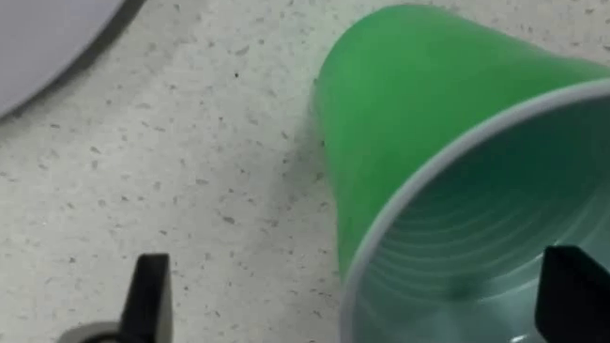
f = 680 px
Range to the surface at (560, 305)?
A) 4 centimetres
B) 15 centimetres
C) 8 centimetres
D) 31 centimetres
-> B) 15 centimetres
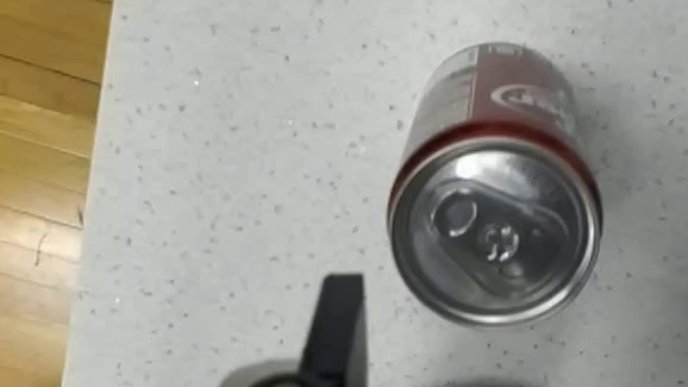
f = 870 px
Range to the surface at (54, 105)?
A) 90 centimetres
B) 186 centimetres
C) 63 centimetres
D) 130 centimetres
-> D) 130 centimetres
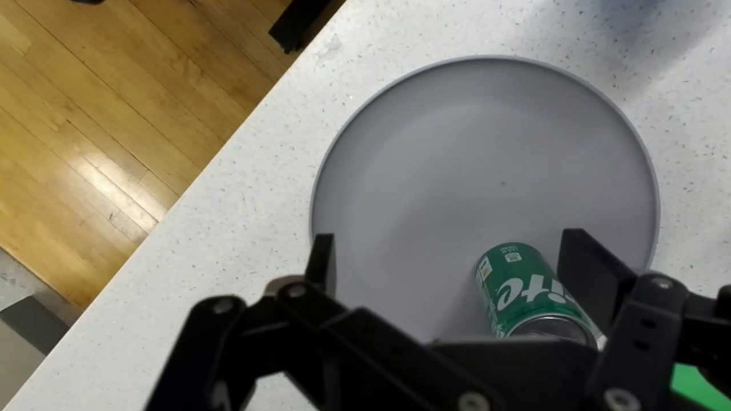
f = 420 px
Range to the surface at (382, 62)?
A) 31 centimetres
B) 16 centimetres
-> A) 31 centimetres
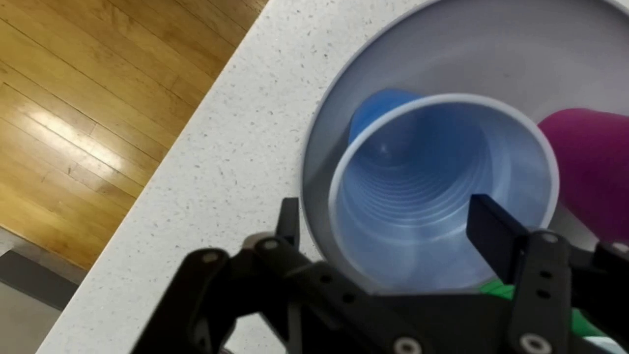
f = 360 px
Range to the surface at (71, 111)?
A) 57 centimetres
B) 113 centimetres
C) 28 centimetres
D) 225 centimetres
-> B) 113 centimetres
